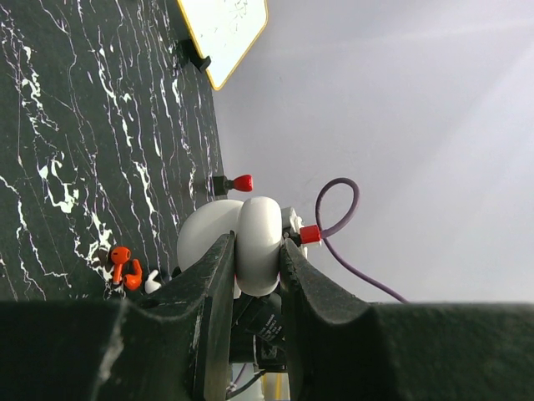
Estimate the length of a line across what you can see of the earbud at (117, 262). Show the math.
True size ≈ 3.0 cm
Opposite edges: (112, 278), (123, 246)
Size in the image = √((123 - 112)² + (278 - 246)²) = 34 px
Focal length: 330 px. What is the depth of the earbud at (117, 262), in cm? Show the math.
Distance = focal length · true size / size in the image = 330 · 3.0 / 34 = 29.1 cm
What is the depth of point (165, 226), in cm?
41.6
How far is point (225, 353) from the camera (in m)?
0.11
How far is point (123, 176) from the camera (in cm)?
32.6
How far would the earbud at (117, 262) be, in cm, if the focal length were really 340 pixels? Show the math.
Distance = focal length · true size / size in the image = 340 · 3.0 / 34 = 30.0 cm
